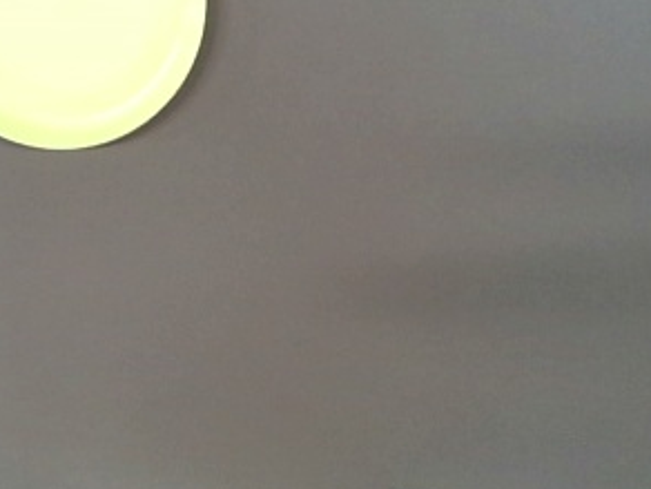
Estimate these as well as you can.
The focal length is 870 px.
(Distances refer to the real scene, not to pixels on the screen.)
Measure pixel [331, 371] to pixel [293, 32], straight line. Roughly is fine. Spell it out.
=> twenty-four centimetres
Measure pixel [516, 43] to pixel [85, 461], straight line. Roughly is fine. Spell it out.
=> forty-one centimetres
Measure pixel [244, 378] to pixel [72, 340], straight line. Roughly is fine. Spell it out.
=> twelve centimetres
